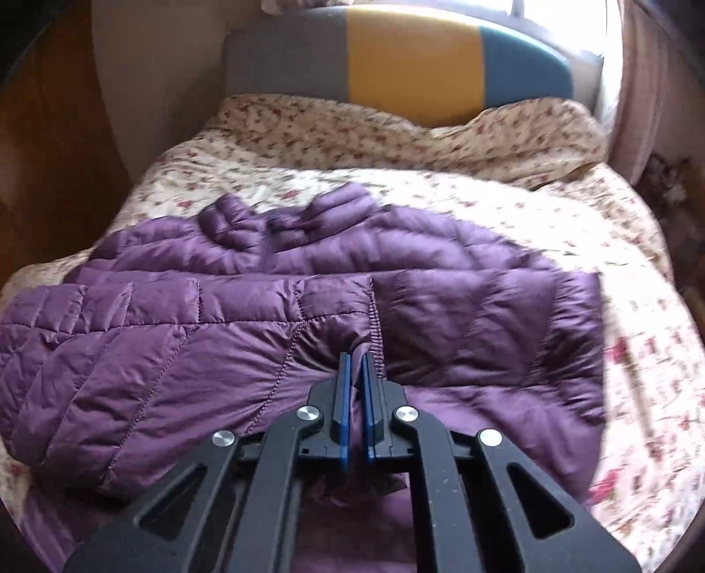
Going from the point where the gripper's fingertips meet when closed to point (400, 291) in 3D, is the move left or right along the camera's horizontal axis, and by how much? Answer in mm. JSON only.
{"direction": "right", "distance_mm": 28}

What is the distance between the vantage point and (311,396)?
0.09m

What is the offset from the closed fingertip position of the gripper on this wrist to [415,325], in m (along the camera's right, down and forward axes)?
(0.034, -0.020, 0.023)

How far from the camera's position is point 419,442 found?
0.207 feet

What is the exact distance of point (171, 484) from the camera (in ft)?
0.14

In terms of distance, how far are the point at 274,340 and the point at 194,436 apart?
2.42 inches

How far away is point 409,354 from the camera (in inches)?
5.87

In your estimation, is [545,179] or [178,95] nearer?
[545,179]

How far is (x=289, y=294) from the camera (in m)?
0.14

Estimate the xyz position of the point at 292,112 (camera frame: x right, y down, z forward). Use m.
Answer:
(-0.159, -0.485, 0.577)

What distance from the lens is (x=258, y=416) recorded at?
10.1cm

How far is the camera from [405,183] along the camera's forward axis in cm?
41.2

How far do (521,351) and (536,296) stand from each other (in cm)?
4.4

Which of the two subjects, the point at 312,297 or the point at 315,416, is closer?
the point at 315,416

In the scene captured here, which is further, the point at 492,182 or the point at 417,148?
the point at 417,148

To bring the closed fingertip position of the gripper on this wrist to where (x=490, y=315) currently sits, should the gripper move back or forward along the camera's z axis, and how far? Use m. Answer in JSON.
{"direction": "forward", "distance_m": 0.023}

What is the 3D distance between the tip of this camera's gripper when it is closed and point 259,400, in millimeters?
48

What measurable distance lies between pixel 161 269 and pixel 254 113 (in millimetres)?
636

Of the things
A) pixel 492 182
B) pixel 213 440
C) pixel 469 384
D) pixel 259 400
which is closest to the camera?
pixel 213 440

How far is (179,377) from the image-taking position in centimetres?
11.0

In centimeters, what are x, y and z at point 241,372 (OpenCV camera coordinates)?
(-5.2, 3.5, 11.5)

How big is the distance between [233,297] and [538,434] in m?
0.18

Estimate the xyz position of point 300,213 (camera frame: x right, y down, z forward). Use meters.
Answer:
(-0.047, -0.075, 0.232)

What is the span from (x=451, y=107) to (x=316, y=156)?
0.40 meters

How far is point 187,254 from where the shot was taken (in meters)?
0.19

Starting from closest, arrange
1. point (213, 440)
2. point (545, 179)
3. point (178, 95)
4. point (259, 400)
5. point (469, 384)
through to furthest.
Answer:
1. point (213, 440)
2. point (259, 400)
3. point (469, 384)
4. point (545, 179)
5. point (178, 95)
